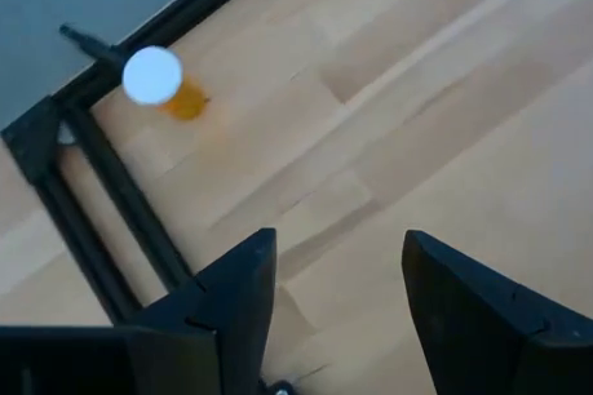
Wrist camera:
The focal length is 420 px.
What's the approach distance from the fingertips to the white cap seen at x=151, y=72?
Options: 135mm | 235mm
235mm
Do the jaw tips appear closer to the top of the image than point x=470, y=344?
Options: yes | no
yes
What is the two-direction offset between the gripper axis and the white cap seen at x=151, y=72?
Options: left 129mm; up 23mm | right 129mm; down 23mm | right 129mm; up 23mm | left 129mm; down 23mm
left 129mm; up 23mm
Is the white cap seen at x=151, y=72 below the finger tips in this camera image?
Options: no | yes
no
